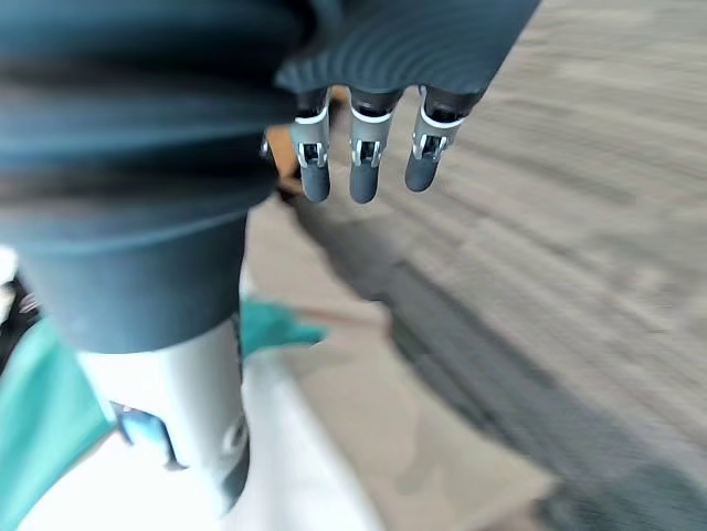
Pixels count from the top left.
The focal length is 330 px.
Q: How much more distant than pixel (x=200, y=383) is pixel (x=582, y=381)?
A) 22 centimetres
B) 46 centimetres
A: B
Q: Please report the distance between the lens and pixel (x=203, y=438).
A) 4 centimetres
B) 5 centimetres
C) 8 centimetres
A: C
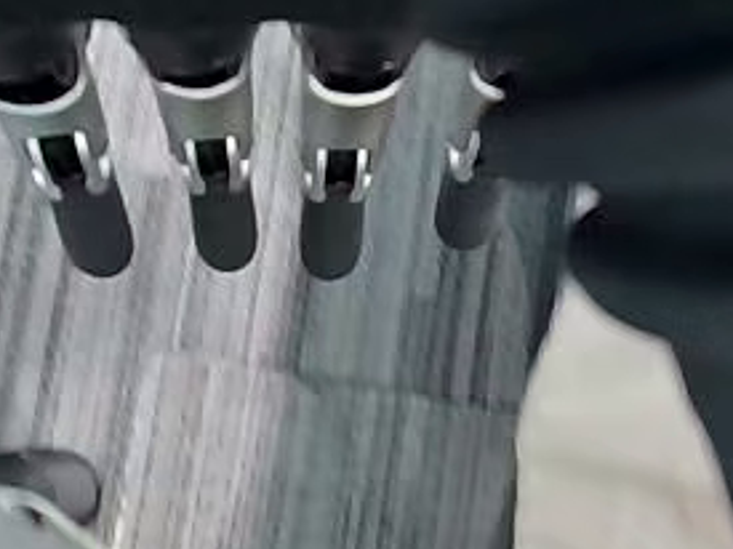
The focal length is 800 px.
Q: How much more distant than pixel (x=321, y=51) is pixel (x=27, y=214)?
A) 37 centimetres
B) 14 centimetres
C) 23 centimetres
D) 9 centimetres
A: A
Q: Please report the distance between the lens and pixel (x=430, y=329).
A) 15 centimetres
B) 37 centimetres
C) 58 centimetres
D) 24 centimetres
A: C
